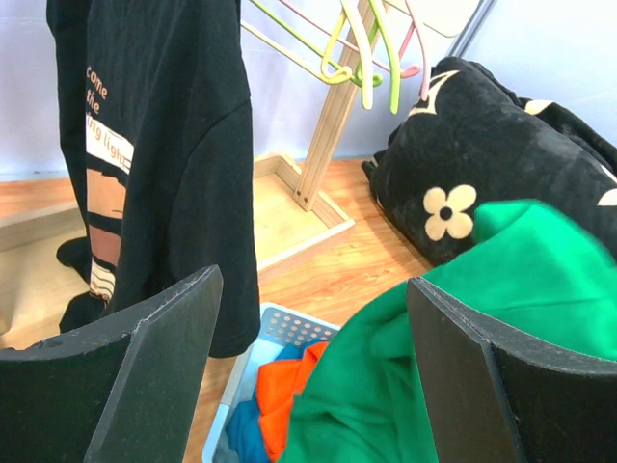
After turning this image 90 degrees to the left, is the green garment @ <536, 272> in the top or bottom half?
top
Measuring x from the photo's centre, increasing to the left, is the green garment @ <536, 272>'s horizontal error positive or negative?
negative
Ignoring the half of the frame that the part of the black t-shirt @ <168, 154> is in, which half remains to look at, left or right?
right
